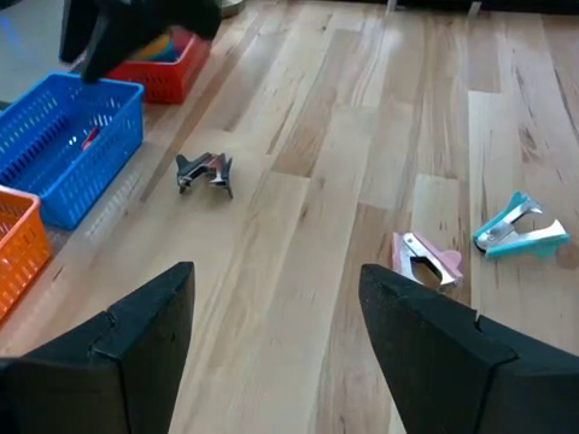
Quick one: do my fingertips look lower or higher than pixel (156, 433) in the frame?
The fingertips are higher in the frame.
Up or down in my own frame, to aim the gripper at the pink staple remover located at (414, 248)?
Shift down.
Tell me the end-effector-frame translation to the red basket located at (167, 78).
Move the gripper 9.3 cm left, 5.6 cm up and 34.2 cm forward.
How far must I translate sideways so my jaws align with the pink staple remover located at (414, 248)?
11.2 cm right, approximately.
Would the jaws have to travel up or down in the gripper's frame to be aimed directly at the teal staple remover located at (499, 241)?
It's down.
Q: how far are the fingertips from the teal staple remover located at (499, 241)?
About 24.9 cm straight-line.
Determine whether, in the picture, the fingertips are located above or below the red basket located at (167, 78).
The fingertips appear below the red basket located at (167, 78) in the picture.
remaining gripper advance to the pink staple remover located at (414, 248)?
It's 16.2 cm.
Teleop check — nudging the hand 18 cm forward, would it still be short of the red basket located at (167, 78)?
Yep.
